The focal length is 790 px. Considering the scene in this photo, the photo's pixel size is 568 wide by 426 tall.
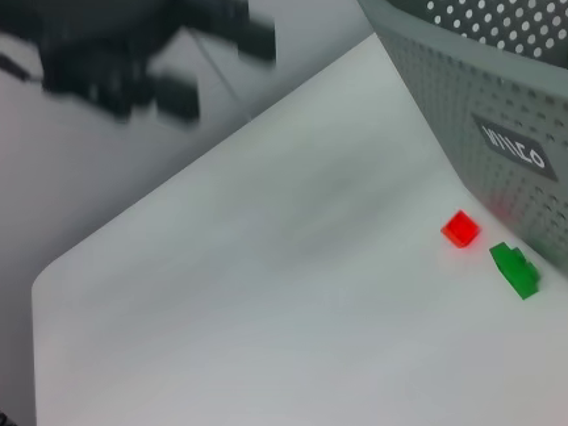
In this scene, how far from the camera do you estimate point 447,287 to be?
0.455 meters

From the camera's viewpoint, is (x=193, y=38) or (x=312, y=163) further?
(x=193, y=38)

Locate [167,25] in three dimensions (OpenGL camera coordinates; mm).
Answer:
(-60, 96, -408)

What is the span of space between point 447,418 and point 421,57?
17.5 cm

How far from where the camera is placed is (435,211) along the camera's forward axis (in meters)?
0.514

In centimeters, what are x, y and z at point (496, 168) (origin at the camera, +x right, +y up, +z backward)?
(10.2, 2.1, -38.2)

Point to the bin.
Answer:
[556, 133]

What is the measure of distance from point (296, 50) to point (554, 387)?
509 mm

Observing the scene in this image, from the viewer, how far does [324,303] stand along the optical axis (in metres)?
0.505

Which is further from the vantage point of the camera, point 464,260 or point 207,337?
point 207,337

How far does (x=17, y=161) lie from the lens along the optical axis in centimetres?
76.9

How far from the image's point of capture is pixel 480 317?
1.389 feet

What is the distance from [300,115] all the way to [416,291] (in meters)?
0.305

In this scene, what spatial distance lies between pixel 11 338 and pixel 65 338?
0.224 meters

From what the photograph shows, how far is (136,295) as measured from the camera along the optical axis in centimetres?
64.6

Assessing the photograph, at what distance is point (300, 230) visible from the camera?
0.584 metres

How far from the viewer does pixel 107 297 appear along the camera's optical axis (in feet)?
2.196

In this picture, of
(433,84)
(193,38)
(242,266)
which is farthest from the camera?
(193,38)
